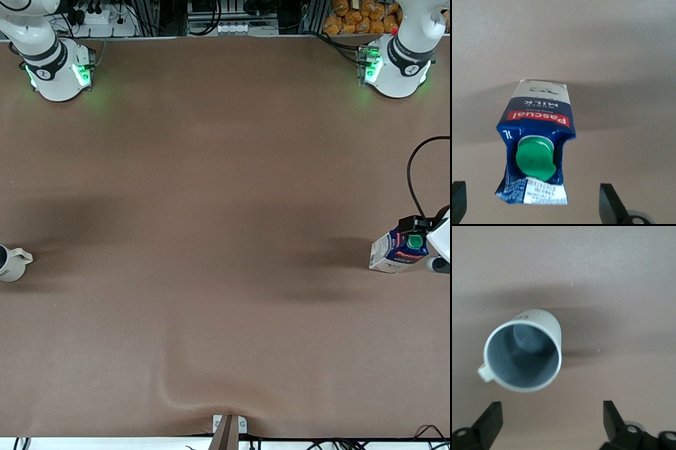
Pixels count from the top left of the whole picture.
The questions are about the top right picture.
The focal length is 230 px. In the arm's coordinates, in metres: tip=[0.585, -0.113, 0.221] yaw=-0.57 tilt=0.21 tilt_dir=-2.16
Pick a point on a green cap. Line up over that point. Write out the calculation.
Green cap: at (534, 156)
Where the gripper would land: (534, 179)
Offset right in the image ≈ 0.001 m
Offset up in the image ≈ 0.019 m
Image right, in the arm's axes = (cos(yaw), sin(yaw)) = (cos(-0.57), sin(-0.57)) = (0.842, -0.540)
Image up, in the arm's axes = (-sin(yaw), cos(yaw)) = (0.540, 0.842)
Move = offset right × image right + offset up × image up = 0.001 × (0.842, -0.540) + 0.019 × (0.540, 0.842) = (0.011, 0.015) m
Target = tip + move = (0.585, -0.113) + (0.011, 0.015) = (0.596, -0.098) m
Distance to move = √(0.011² + 0.015²) = 0.019 m
Lined up before the move (within 0.02 m)? 0.019 < 0.02, so yes
